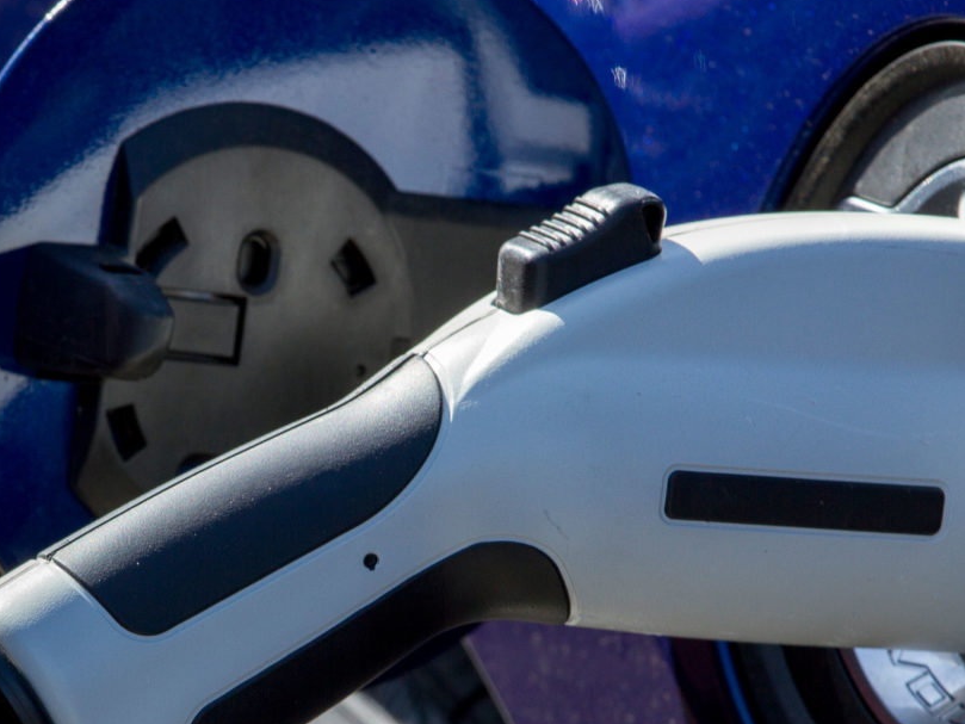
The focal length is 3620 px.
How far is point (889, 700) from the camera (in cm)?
62.8
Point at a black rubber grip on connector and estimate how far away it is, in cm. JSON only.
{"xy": [260, 503], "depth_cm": 61.0}
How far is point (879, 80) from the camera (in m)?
0.63
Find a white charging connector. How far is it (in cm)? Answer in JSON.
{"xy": [586, 490], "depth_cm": 60.4}
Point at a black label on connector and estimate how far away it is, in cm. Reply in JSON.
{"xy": [803, 503], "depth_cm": 59.9}
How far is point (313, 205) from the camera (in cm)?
67.5
